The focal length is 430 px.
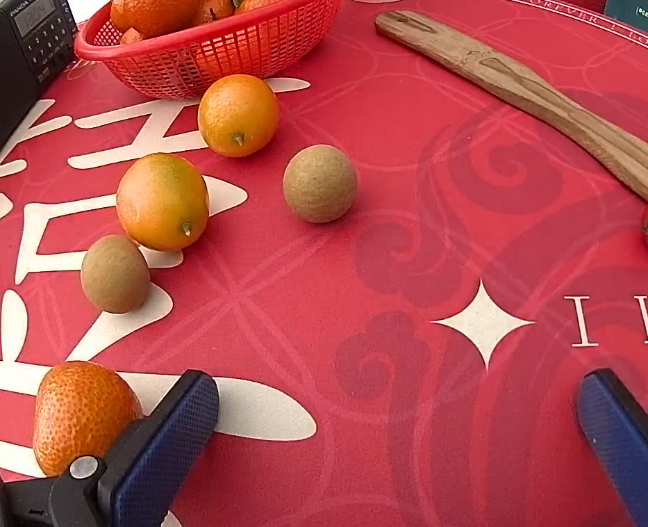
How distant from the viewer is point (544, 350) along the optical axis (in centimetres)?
11.0

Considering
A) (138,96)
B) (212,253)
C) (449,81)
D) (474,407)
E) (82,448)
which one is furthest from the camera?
(138,96)

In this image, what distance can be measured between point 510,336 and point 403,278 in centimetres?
3.7

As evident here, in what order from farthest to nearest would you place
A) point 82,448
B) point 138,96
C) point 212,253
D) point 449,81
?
point 138,96 → point 449,81 → point 212,253 → point 82,448

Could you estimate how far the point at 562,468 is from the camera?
0.090 metres

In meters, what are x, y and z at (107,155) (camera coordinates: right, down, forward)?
(-0.113, -0.053, 0.195)

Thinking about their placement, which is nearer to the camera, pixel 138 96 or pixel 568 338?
pixel 568 338

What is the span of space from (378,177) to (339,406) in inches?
3.38

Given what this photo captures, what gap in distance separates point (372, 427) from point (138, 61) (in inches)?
7.01

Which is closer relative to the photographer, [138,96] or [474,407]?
[474,407]

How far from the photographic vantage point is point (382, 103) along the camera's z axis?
0.605ft

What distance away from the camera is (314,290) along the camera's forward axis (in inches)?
5.24

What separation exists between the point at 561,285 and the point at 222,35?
0.529 feet

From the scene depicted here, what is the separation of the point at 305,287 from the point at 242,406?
42 mm

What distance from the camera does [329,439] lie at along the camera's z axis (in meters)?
0.106

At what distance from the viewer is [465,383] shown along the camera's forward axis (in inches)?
4.30

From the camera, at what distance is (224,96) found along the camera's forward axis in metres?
0.152

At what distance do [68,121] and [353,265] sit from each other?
218mm

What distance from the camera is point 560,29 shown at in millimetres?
221

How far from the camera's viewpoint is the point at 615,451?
7.3 centimetres

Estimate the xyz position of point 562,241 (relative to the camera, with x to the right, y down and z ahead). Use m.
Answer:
(0.081, -0.007, 0.130)

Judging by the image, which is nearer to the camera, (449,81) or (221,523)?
(221,523)

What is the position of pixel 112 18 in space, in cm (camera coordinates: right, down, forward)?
(-13.8, -14.6, 20.8)
